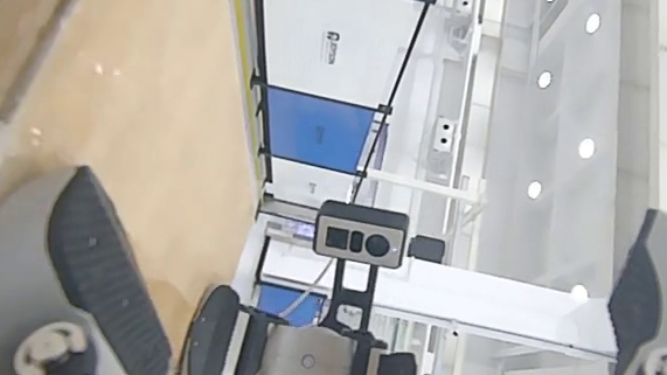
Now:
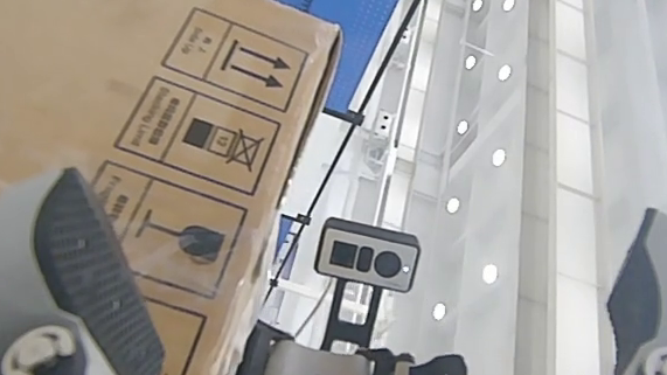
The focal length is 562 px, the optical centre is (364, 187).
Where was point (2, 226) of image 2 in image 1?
moved
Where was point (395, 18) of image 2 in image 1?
out of view
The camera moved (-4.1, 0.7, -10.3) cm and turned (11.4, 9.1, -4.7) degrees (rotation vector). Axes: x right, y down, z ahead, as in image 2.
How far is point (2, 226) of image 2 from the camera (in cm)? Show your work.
Match in image 1: it moved, so can't triangulate
Estimated depth ≈ 9.1 cm
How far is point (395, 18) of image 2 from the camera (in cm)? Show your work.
Match in image 1: out of view, so can't triangulate
Estimated depth ≈ 281.8 cm
